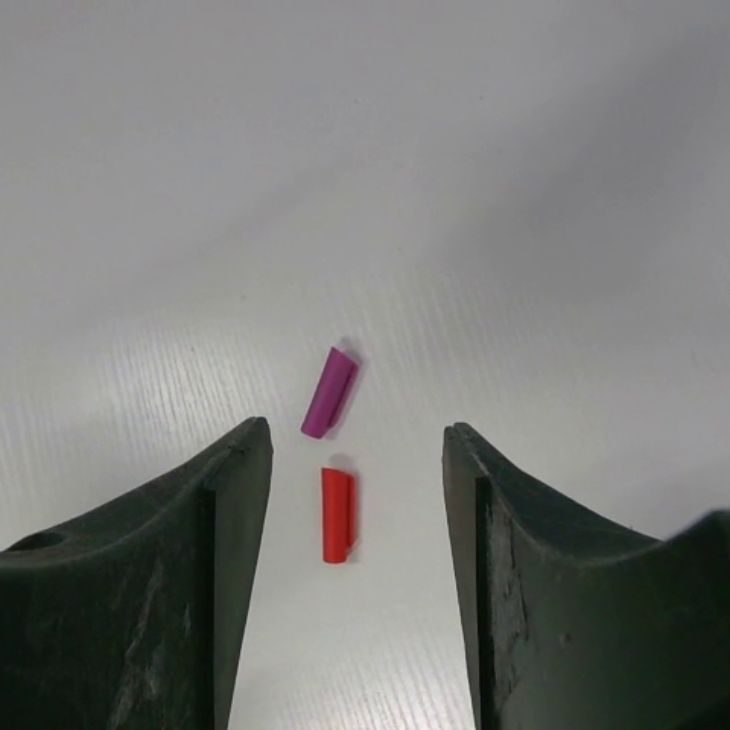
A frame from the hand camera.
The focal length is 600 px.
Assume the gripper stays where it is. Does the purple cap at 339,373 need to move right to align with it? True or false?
True.
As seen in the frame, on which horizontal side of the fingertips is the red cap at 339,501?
Left.
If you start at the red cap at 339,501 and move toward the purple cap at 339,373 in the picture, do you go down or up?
Up.
